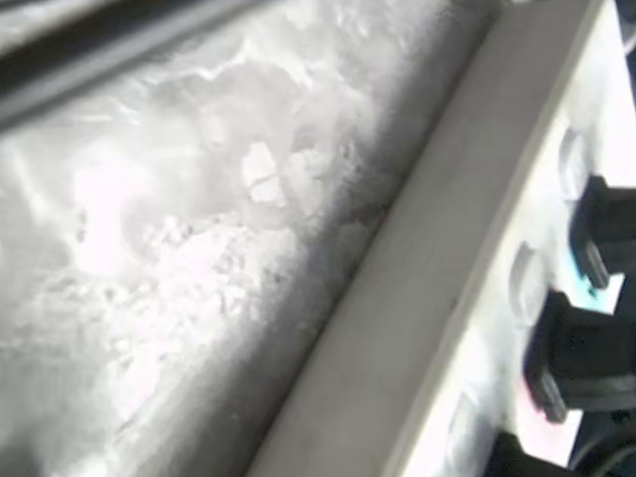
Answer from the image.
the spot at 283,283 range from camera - 0.146 meters.
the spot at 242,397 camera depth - 0.136 meters.
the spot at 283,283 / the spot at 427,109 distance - 0.076 meters.
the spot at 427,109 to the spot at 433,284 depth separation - 0.040 meters.
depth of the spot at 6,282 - 0.088 meters.
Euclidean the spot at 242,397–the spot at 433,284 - 0.049 meters.
